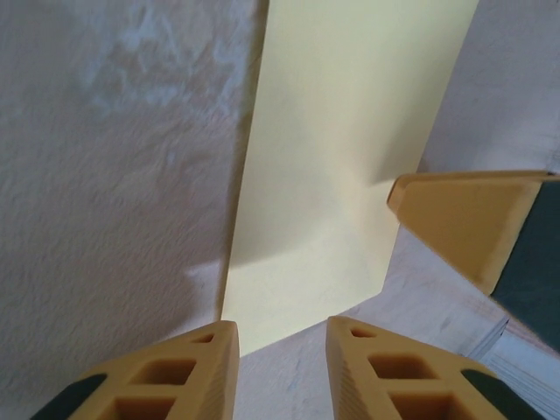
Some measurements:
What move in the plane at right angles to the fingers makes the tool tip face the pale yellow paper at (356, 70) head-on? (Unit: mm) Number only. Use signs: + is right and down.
(24, -64)
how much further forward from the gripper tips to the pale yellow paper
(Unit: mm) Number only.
44
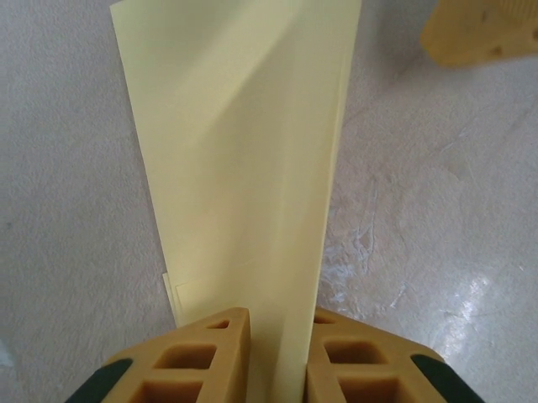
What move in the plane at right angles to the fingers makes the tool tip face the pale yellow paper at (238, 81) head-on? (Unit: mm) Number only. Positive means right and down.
(-11, -58)
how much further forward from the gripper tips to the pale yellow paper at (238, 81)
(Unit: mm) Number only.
57
